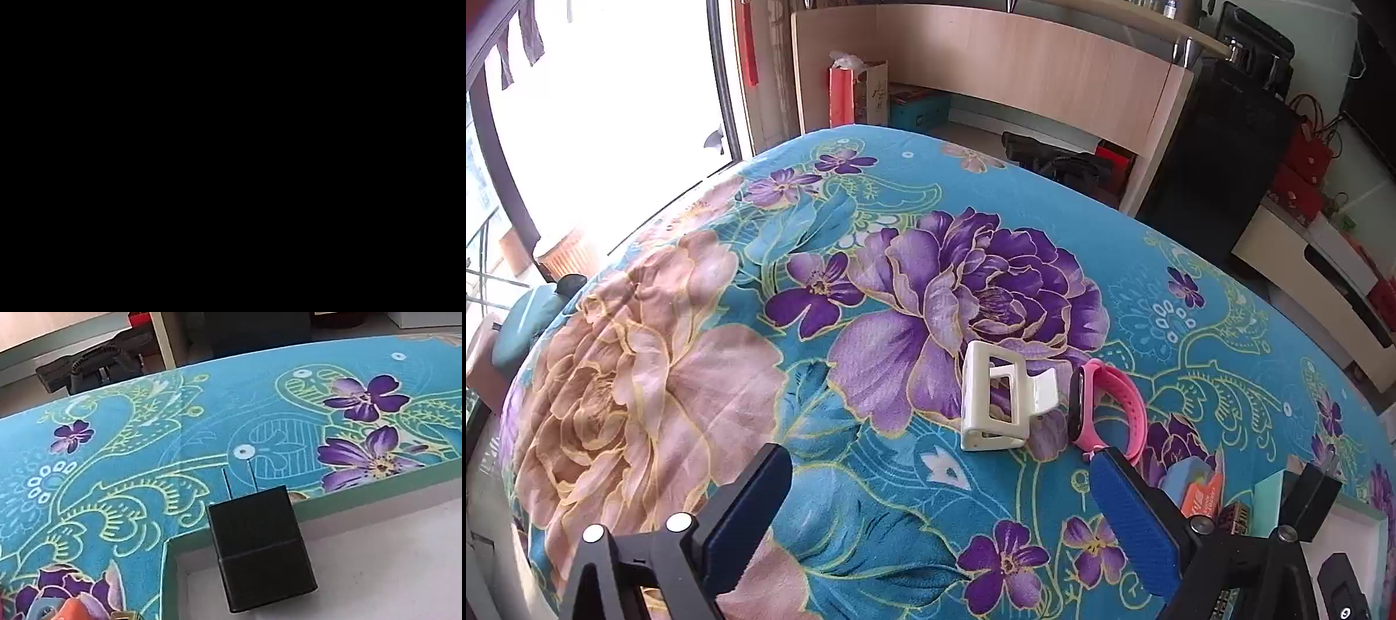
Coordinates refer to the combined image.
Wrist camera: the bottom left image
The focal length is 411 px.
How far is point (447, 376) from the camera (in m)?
0.297
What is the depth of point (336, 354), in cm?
34.2
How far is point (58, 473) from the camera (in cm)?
30.9
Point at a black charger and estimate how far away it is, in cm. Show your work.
Location: (262, 546)
Edge pixels: (243, 496), (274, 603)
Size in pixels = √((274 - 243)² + (603 - 496)²) = 111 px
Actual size ≈ 5.0 cm
Distance = focal length × actual size / size in pixels = 411 × 5.0 / 111 = 18.5 cm
